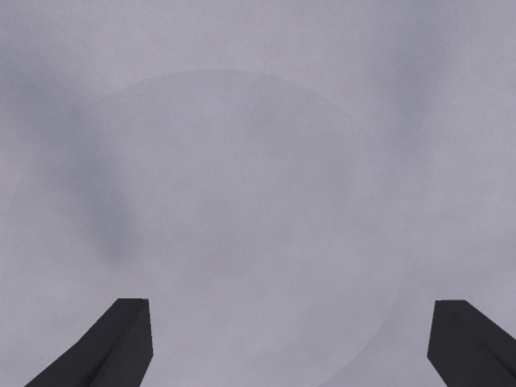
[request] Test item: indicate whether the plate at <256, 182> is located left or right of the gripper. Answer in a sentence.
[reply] Relative to the gripper, the plate is on the left.
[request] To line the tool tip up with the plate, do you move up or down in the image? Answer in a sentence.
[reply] To face the plate head-on, the arm should shift in its camera frame up.
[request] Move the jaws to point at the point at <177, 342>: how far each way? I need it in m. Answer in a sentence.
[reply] The gripper is lined up with the point at <177, 342> once it moves 0.041m to the left and 0.020m down.
